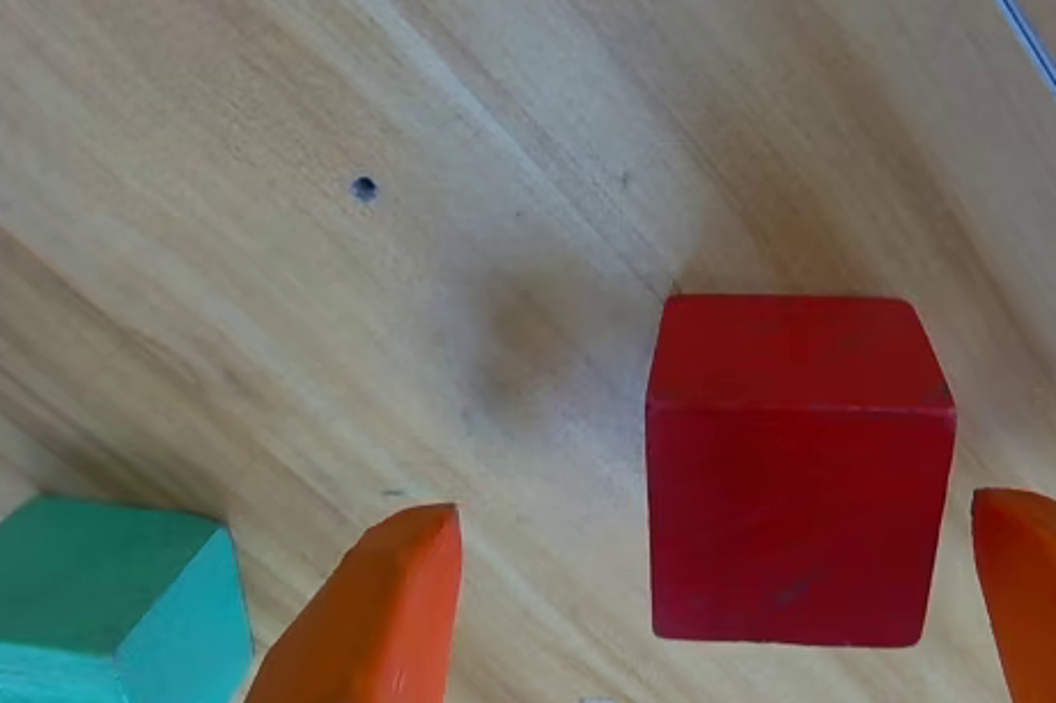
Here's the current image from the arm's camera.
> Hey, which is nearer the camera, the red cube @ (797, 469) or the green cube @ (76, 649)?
Looks like the red cube.
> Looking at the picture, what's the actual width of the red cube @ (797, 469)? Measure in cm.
Probably around 3.9 cm.
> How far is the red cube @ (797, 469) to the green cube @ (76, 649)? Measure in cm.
Straight line: 12.3 cm.
